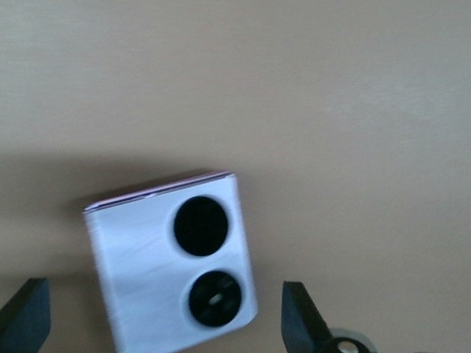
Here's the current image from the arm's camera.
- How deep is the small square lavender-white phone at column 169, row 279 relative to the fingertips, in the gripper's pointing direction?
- 0.3 inches in the pointing direction.
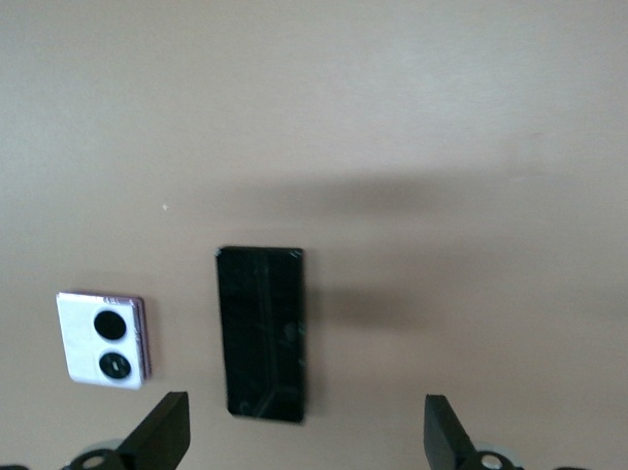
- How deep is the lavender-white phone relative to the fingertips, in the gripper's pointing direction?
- 7.3 inches in the pointing direction.
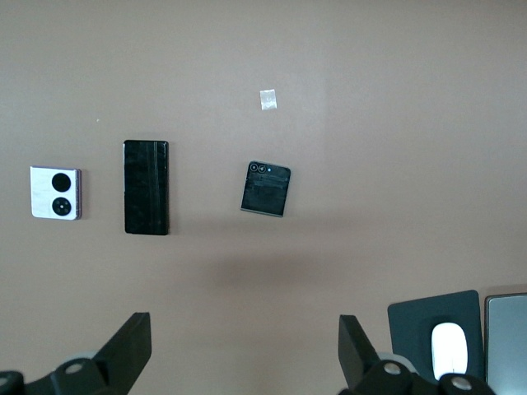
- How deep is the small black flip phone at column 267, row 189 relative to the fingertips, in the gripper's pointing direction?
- 14.4 inches in the pointing direction.
